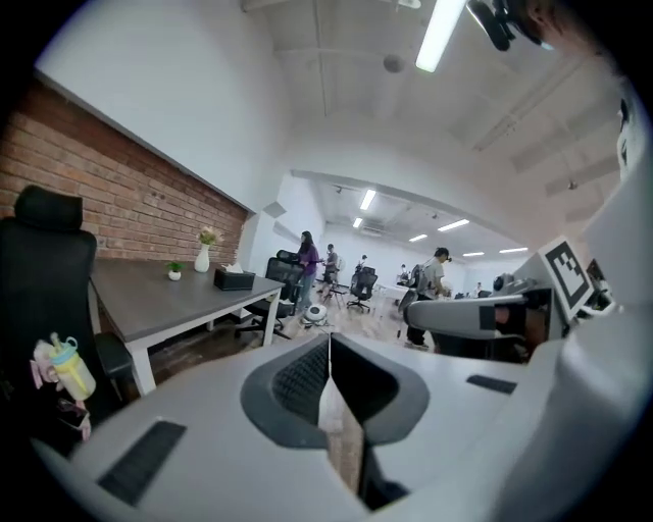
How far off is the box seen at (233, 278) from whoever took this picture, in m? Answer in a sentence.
The camera is 0.75 meters from the box seen at (233, 278).
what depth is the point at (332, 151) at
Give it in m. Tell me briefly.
1.75 meters or so.
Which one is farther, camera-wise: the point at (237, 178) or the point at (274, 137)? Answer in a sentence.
My answer is the point at (274, 137).
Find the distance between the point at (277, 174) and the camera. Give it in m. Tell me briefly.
Maybe 1.71 meters.
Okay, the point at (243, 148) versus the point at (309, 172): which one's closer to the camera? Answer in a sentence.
That's the point at (243, 148).
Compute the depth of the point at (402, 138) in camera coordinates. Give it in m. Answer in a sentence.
It's about 1.69 meters away.
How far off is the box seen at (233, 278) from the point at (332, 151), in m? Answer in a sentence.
My estimate is 1.91 meters.
